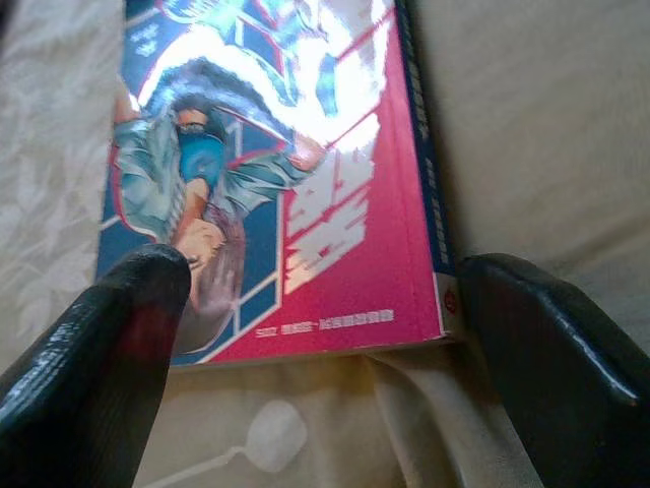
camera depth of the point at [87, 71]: 264 millimeters
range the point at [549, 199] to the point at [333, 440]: 83 millimeters
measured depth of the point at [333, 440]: 110 millimeters
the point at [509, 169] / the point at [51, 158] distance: 276 millimeters
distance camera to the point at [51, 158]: 262 millimeters
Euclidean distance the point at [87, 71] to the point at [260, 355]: 242 millimeters
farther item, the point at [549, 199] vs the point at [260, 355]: the point at [260, 355]
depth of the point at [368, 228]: 113 millimeters
